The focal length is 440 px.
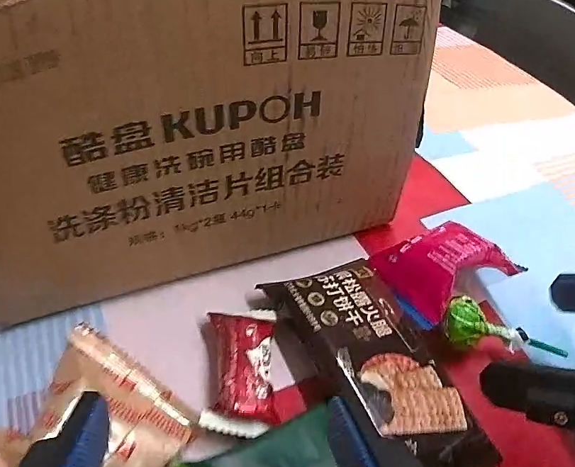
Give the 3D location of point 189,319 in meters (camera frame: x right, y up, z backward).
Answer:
(-0.047, -0.041, -0.203)

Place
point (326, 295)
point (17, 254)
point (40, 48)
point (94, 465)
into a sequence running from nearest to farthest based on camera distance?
point (94, 465) → point (40, 48) → point (17, 254) → point (326, 295)

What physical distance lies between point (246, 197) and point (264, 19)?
0.081 meters

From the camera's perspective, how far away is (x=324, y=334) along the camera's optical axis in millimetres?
178

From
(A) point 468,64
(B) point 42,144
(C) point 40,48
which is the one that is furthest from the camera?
(A) point 468,64

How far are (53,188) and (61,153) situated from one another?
1.6 centimetres

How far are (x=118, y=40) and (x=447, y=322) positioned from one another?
0.176 meters

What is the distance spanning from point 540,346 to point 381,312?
89 millimetres

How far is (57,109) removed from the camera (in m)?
0.130

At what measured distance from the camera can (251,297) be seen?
0.215 metres

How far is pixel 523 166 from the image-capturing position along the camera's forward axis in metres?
0.328

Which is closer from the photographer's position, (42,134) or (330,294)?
(42,134)

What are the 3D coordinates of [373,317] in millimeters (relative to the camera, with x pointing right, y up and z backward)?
(39, -37, -191)

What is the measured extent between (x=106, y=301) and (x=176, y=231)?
57 mm

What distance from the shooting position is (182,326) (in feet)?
0.656

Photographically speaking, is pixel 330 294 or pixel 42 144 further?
pixel 330 294

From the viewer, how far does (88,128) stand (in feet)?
0.461

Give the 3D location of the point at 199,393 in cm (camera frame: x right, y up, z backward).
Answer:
(-3.7, -6.9, -17.6)

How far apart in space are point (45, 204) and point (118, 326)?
7.4cm

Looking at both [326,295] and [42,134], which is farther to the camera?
[326,295]

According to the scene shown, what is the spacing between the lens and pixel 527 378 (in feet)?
0.404

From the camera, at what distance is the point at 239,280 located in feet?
0.728

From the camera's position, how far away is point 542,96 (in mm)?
448
